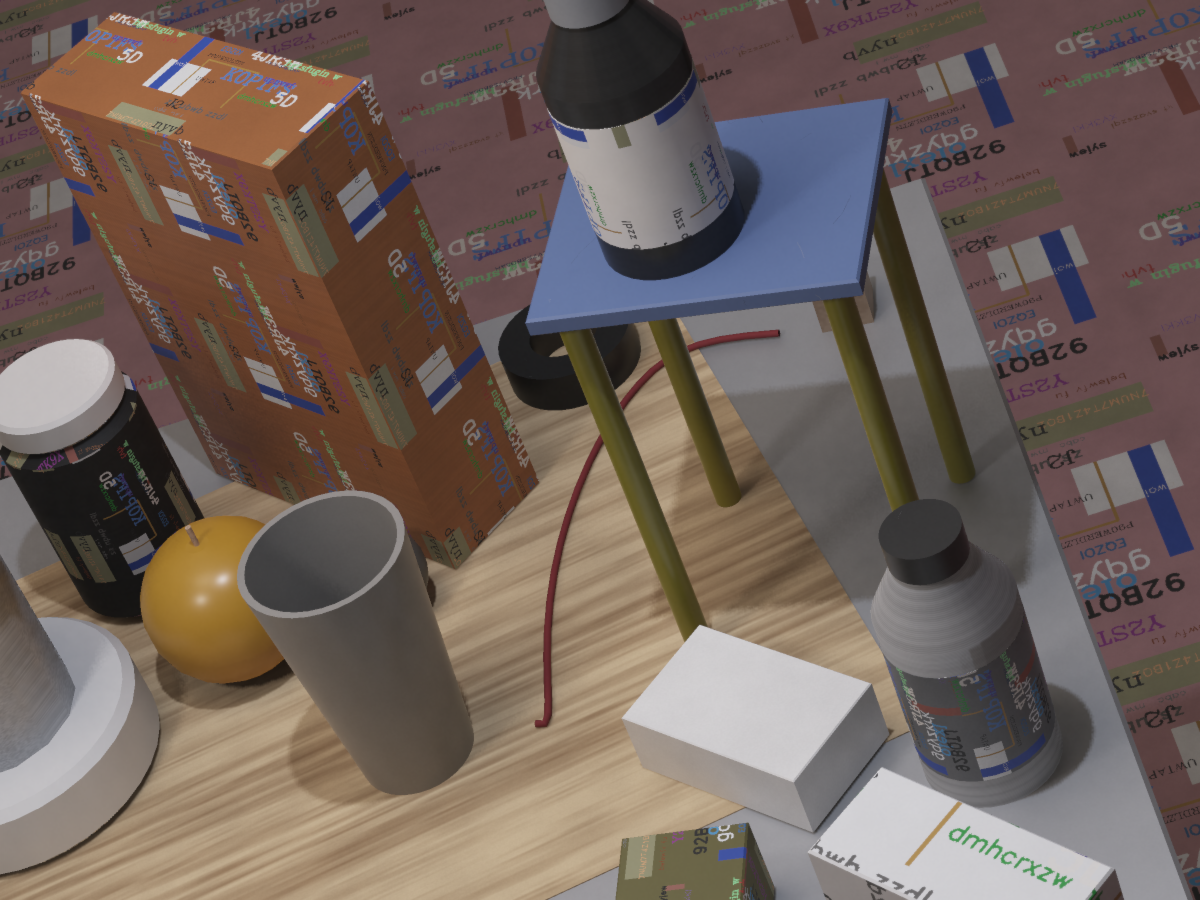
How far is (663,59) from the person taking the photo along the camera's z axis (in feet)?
3.641

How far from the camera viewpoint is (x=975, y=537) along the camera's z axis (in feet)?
4.224

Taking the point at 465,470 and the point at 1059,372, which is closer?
the point at 465,470

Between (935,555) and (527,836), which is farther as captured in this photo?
(527,836)

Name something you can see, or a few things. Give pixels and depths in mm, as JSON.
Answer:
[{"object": "block", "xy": [756, 727], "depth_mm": 1203}]

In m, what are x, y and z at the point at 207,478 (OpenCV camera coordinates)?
(-0.180, 0.013, 1.465)

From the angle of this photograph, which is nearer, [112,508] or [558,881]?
[558,881]

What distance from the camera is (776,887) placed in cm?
118.3

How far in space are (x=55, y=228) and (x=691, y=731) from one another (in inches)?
72.03

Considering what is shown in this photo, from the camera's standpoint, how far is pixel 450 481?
1348mm

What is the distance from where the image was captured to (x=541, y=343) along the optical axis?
1.448m

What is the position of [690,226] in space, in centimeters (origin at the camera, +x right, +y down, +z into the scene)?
(3.2, -8.0, 114.6)

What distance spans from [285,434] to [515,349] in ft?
0.384

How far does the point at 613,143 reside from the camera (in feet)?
3.672

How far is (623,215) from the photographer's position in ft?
3.747

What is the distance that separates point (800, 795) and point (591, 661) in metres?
0.146

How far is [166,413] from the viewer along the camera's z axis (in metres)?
2.675

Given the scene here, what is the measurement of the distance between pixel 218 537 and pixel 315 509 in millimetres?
93
